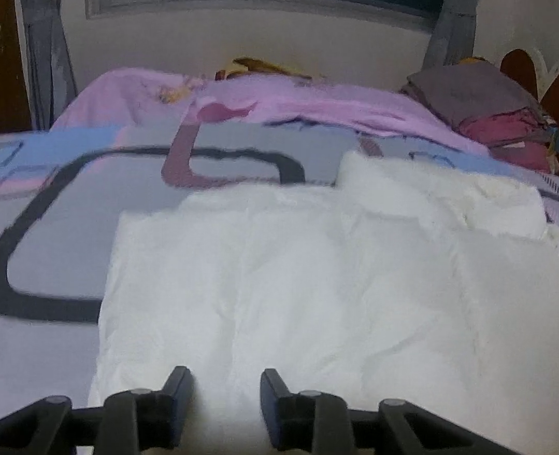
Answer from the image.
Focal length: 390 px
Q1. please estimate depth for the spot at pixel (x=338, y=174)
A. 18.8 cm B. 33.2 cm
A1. B.

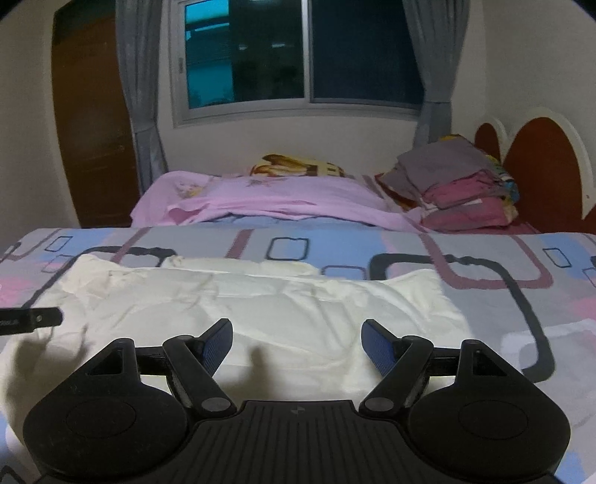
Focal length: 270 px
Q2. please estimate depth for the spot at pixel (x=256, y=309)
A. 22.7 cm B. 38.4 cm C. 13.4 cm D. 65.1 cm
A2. A.

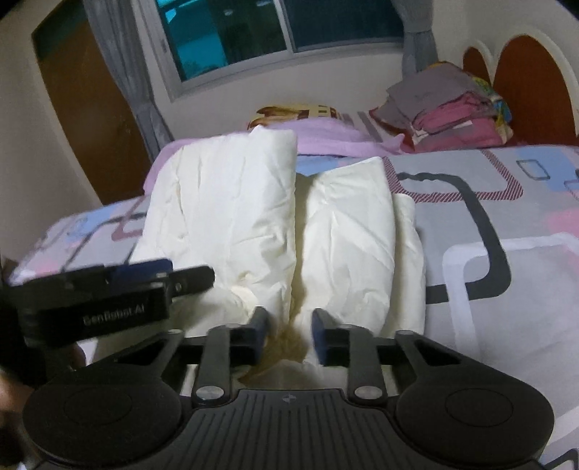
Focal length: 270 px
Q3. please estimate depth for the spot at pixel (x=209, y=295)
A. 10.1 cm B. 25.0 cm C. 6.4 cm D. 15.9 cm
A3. D.

